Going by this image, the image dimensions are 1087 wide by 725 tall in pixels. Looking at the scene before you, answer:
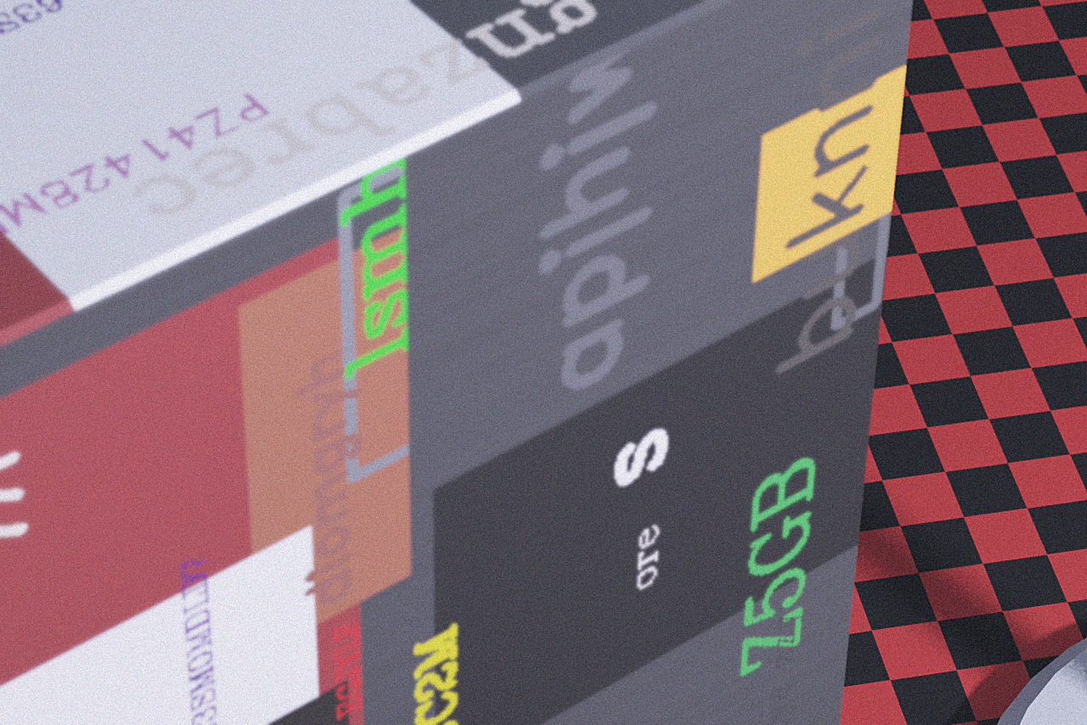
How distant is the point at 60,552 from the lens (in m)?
0.339

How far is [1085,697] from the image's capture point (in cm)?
71.8

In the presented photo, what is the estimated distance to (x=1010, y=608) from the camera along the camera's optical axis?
760 millimetres

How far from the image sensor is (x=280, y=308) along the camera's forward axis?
0.339 m

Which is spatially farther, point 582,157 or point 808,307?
point 808,307

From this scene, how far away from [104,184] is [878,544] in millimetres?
456

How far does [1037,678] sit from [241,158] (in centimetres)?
41.7

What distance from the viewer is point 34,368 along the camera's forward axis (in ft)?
1.060

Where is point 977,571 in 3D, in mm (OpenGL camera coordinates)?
(89, -43, -768)

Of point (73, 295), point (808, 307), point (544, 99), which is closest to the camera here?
point (73, 295)

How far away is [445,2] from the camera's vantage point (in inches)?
13.93

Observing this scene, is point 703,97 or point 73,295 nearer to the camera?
point 73,295

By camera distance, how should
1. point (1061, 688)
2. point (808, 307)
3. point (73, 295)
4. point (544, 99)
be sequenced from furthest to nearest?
point (1061, 688)
point (808, 307)
point (544, 99)
point (73, 295)

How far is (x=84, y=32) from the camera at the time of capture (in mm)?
350

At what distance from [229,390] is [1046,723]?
398 millimetres

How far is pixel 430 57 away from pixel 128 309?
1.61 inches

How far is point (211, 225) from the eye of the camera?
0.329m

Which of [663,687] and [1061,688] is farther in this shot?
[1061,688]

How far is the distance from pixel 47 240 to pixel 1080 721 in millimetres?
420

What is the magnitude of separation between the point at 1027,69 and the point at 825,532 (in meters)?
0.485

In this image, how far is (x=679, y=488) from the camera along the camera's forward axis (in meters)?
0.397

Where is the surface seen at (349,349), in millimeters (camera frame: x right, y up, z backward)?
(-18, 1, -349)

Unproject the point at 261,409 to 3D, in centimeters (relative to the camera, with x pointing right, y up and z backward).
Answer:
(-2.6, -0.4, -34.6)
